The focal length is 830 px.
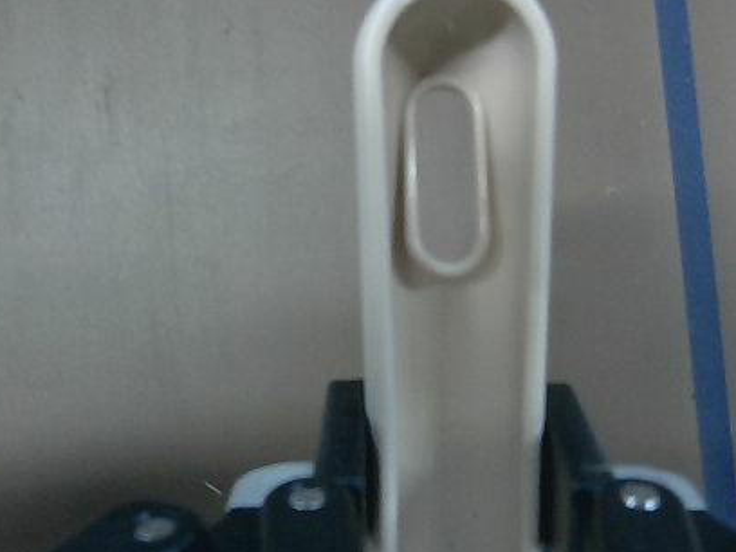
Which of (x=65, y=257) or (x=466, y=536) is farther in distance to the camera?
(x=65, y=257)

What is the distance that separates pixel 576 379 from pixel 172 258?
13.0cm

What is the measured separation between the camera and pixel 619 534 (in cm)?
9.9

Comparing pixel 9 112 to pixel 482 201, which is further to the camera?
pixel 9 112

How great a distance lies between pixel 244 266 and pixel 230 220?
15 millimetres

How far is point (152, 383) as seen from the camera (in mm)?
261

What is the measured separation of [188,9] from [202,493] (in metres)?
0.151

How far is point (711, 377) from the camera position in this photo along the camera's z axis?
0.832ft

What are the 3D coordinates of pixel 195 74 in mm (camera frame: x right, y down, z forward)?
(-55, -64, 263)

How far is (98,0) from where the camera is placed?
0.266m

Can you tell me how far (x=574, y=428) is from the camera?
137 mm

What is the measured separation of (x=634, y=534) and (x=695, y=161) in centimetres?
18.4

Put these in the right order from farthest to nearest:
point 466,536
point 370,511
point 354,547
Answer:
1. point 466,536
2. point 370,511
3. point 354,547

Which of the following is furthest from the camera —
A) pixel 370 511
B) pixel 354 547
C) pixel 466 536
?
pixel 466 536

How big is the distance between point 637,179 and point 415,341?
0.420 ft

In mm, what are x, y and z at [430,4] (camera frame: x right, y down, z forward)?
(10, -45, 136)

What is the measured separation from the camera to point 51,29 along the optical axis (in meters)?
0.266

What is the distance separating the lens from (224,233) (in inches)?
10.28

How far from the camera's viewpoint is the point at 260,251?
0.855 ft

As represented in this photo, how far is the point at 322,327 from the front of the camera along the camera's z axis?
25.9 centimetres

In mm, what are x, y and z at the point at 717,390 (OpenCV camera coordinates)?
(106, 35, 254)

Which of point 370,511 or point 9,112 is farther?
point 9,112

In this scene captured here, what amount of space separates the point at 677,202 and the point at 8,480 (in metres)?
0.222
